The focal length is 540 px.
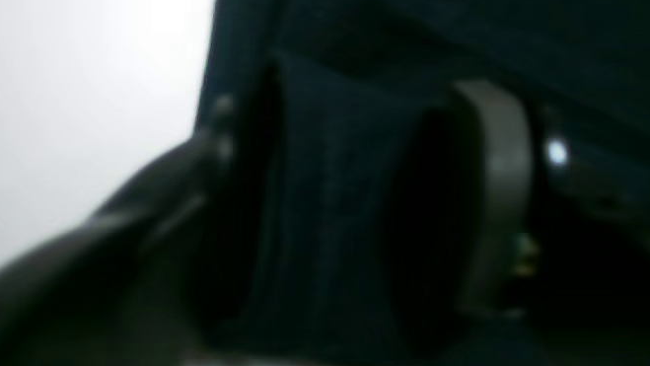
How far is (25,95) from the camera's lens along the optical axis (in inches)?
4.92

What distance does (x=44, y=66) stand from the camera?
0.416 feet

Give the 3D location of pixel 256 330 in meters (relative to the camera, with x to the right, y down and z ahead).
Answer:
(-0.015, 0.034, 0.130)

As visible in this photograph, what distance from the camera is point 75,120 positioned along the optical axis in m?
0.128

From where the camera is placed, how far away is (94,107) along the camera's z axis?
0.423 feet

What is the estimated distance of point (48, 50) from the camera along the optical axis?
127mm

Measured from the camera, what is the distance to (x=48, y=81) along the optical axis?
0.127 m

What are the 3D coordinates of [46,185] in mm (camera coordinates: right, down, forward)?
(-62, 0, 125)

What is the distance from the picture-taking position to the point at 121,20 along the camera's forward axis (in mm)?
132

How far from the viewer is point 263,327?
129mm

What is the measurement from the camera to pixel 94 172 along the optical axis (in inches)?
5.05

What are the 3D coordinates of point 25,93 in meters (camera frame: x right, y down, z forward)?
(-0.067, -0.020, 0.125)

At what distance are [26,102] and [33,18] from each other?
0.020 m
